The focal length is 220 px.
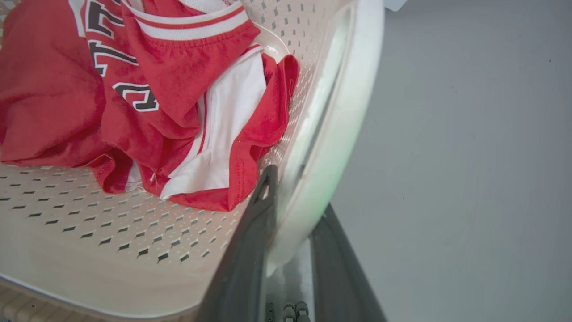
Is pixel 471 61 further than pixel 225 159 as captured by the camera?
Yes

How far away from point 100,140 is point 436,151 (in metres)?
0.48

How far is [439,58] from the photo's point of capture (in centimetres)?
40.5

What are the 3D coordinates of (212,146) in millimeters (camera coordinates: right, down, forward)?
(-69, -12, 212)

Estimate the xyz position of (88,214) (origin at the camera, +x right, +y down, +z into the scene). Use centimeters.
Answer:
(-15.9, 4.5, 17.4)

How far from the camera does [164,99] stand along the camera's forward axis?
185 mm

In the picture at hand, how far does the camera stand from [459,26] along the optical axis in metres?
0.41

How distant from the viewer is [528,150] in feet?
1.30

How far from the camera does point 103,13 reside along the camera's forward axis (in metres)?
0.18

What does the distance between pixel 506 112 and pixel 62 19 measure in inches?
26.07

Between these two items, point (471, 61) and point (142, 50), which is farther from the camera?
point (471, 61)

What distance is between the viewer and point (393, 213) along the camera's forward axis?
0.38m

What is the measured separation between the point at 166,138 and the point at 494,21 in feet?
2.01

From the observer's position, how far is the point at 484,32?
40.4cm

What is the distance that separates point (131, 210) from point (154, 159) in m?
0.05

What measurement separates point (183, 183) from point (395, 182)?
1.119ft

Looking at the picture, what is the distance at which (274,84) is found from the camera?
0.663ft

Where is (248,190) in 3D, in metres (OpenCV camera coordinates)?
(-0.031, 0.027, 0.193)

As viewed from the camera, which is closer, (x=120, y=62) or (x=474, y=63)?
(x=120, y=62)

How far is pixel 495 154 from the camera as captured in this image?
0.39 metres

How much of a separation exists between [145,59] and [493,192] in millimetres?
550
